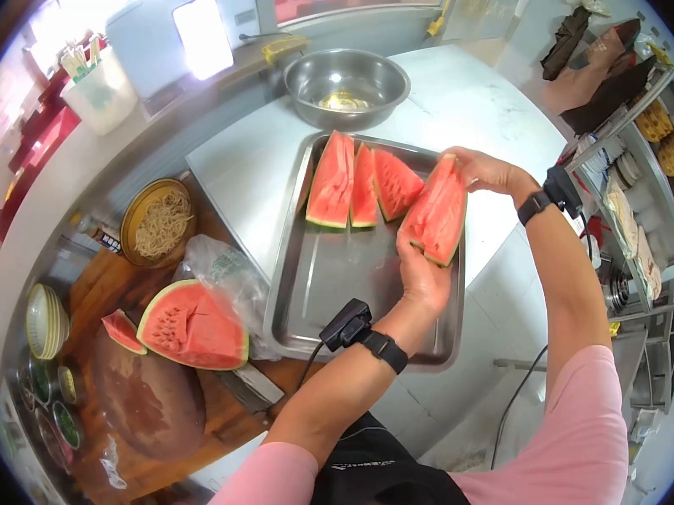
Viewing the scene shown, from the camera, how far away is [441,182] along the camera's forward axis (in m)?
0.337

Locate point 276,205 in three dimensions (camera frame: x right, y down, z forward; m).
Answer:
(-0.109, -0.084, 0.453)

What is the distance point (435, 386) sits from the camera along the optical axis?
109.7 cm

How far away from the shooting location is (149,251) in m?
0.454

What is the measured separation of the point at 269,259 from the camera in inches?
16.59

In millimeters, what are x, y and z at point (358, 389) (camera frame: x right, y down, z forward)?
(21, 140, 239)

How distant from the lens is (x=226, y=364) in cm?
39.0

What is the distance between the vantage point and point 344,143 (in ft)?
1.305

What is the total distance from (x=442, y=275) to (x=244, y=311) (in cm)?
30.6

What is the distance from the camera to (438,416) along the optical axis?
3.419 ft

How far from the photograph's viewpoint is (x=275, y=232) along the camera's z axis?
1.440 feet

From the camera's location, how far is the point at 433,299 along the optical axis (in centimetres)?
29.5

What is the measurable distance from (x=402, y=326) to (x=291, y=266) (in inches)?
7.55

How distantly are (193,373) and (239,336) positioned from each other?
165mm

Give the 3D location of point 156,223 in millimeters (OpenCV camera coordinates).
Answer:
(-376, -63, 442)
